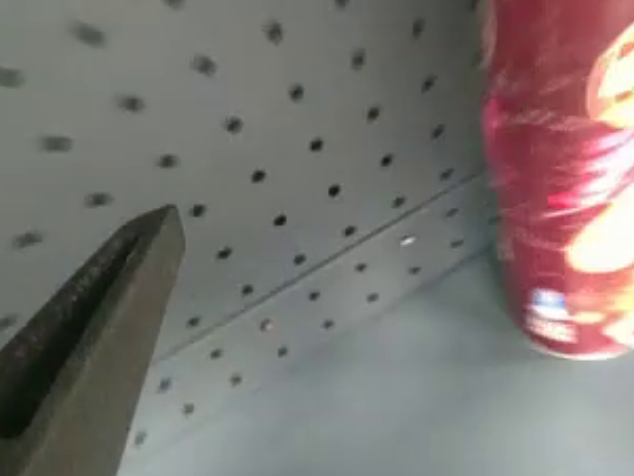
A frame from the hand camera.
Prompt: Please compare the spot at [506, 390] and the spot at [262, 83] and say which is nearer to the camera. Reply in plain English.
Response: Comparing the spot at [506, 390] and the spot at [262, 83], the smaller distance from the camera belongs to the spot at [262, 83].

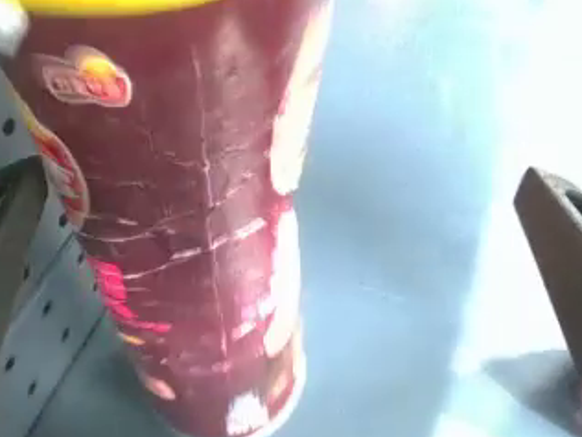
Prompt: Please compare the spot at [498, 111] and the spot at [32, 48] and say which is nearer to the camera. Reply in plain English.
Response: Comparing the spot at [498, 111] and the spot at [32, 48], the smaller distance from the camera belongs to the spot at [32, 48].

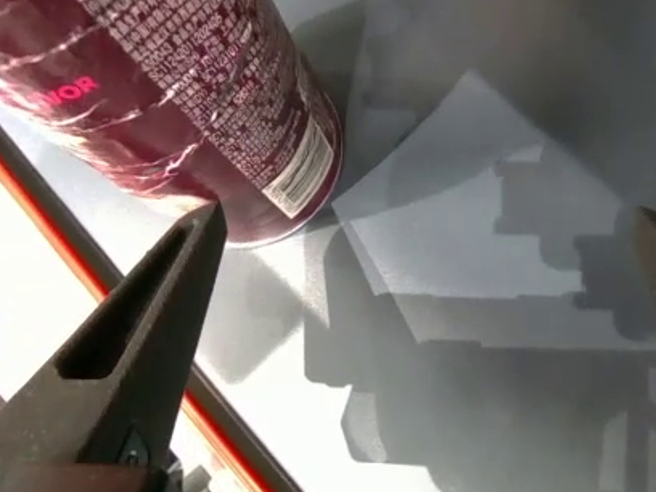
Prompt: Please compare the spot at [280, 290] and the spot at [142, 116] and say which is nearer to the camera. Reply in plain English.
Response: Comparing the spot at [280, 290] and the spot at [142, 116], the smaller distance from the camera belongs to the spot at [142, 116].

